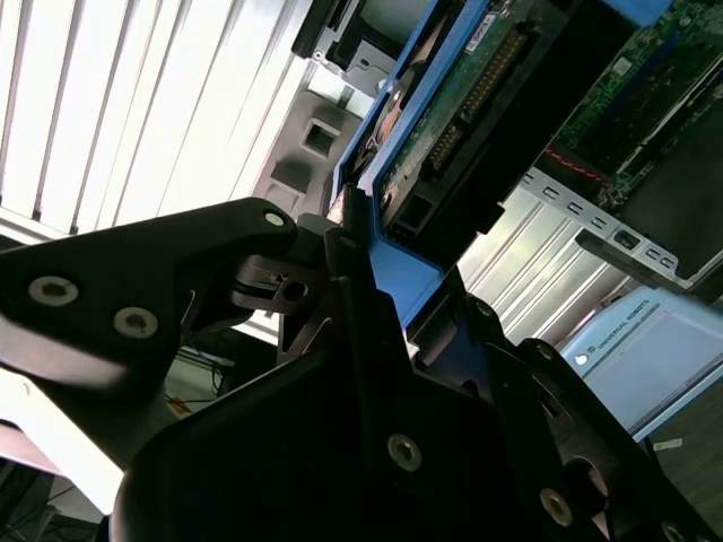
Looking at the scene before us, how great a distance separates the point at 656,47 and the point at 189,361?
147.2 cm

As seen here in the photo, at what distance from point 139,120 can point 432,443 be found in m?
0.46

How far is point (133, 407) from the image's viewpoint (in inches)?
2.71

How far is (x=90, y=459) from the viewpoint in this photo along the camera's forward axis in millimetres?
64

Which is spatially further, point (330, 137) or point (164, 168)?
point (164, 168)

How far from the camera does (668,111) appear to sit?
1.153 ft

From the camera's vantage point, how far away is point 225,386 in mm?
1481

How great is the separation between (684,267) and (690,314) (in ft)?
0.74

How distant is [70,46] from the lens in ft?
1.31

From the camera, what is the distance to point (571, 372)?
4.60 inches

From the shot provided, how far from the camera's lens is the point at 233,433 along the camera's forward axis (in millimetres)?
63

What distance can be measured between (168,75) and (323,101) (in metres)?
0.15

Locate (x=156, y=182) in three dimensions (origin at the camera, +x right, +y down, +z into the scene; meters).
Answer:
(-0.215, -0.091, 0.470)

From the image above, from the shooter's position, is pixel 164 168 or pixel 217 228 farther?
pixel 164 168

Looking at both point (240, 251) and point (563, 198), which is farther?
point (563, 198)

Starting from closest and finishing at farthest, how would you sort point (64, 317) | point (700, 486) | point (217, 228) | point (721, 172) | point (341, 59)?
point (64, 317) < point (217, 228) < point (341, 59) < point (721, 172) < point (700, 486)

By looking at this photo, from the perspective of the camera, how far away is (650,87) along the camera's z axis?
0.38 m

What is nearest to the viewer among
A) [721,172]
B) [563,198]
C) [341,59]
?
[341,59]

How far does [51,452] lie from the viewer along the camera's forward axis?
0.07 meters

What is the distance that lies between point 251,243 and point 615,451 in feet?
0.30

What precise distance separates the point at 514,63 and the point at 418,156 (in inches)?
1.40

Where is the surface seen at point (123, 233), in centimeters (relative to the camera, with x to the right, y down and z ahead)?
(-4.4, -0.7, 8.2)

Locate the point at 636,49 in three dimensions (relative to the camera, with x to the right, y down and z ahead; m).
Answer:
(0.244, -0.193, 0.389)
